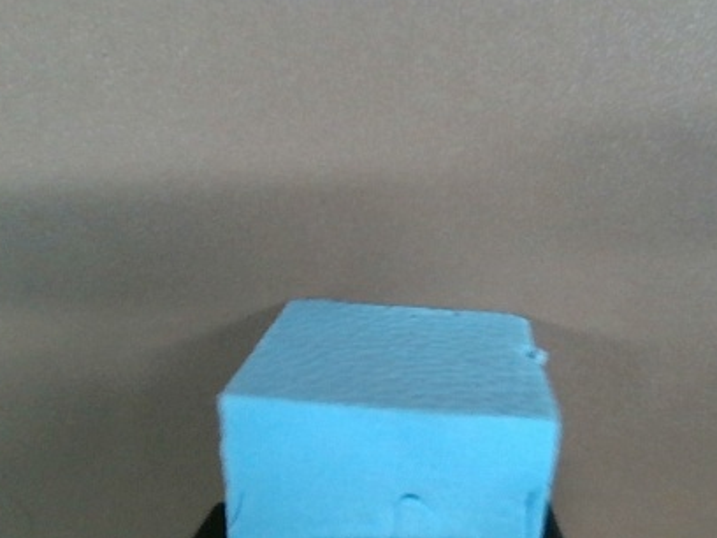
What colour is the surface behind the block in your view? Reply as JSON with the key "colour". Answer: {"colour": "greyish brown"}
Range to point (275, 524)? [centimetres] Round it. Leave out the unit. Answer: 12
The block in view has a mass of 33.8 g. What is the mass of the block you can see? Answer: 33.8 g
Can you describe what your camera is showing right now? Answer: A light blue block with a slightly rough top sits at the bottom of the view, against a plain greyish-brown surface with soft shadows.
